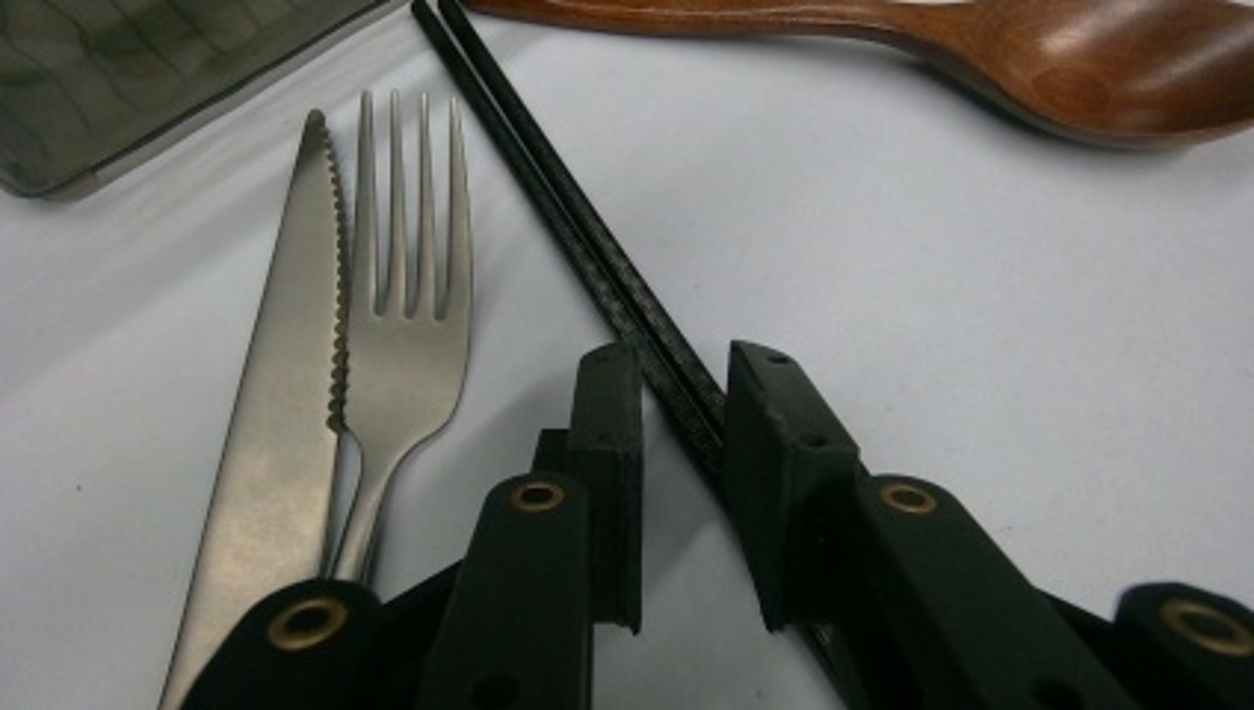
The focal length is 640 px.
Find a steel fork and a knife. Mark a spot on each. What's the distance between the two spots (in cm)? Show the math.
Steel fork: at (406, 326), depth ≈ 12.9 cm
Knife: at (264, 539), depth ≈ 11.2 cm
Offset across the image ≈ 4.3 cm
Depth offset = 12.9 - 11.2 = 1.7 cm
Total distance = √(offset across the image² + depth offset²) = √(4.3² + 1.7²) = 4.6 cm
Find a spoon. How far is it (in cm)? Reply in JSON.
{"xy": [1125, 72], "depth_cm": 14.1}
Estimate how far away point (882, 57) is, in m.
0.15
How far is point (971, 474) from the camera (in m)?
0.12
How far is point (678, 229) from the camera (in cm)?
14.0
